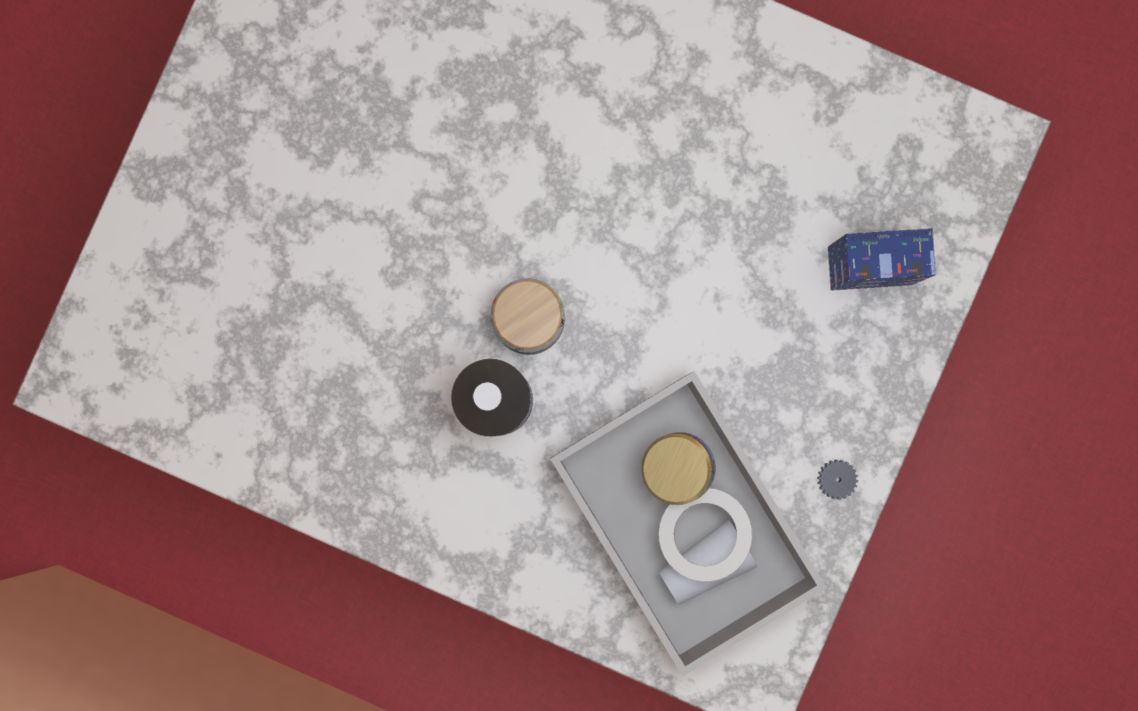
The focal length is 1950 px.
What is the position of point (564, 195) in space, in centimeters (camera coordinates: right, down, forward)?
(-0.6, -20.1, 244.2)

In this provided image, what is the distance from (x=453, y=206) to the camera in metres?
2.441

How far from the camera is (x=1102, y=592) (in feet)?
10.208

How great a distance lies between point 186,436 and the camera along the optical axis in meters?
2.431

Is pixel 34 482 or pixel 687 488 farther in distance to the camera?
pixel 34 482

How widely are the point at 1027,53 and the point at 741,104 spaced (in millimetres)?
887

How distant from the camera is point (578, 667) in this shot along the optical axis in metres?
3.107

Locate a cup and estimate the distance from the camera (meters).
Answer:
[706,556], 2.362 meters

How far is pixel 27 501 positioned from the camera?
3.117 m

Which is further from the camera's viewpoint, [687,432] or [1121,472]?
[1121,472]

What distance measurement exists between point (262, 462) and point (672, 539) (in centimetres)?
52.0

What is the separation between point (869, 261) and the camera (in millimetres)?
2276

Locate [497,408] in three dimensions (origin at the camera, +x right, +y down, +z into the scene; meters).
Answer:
(-0.079, 0.058, 2.147)

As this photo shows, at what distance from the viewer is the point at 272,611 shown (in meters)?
3.111

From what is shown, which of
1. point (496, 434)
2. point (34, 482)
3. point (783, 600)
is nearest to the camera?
point (496, 434)

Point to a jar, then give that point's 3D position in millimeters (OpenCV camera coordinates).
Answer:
[527,316], at (-49, -46, 2332)

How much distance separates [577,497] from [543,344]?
187 millimetres

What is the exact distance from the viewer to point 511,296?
2333 mm

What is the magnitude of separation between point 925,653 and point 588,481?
92.9 cm
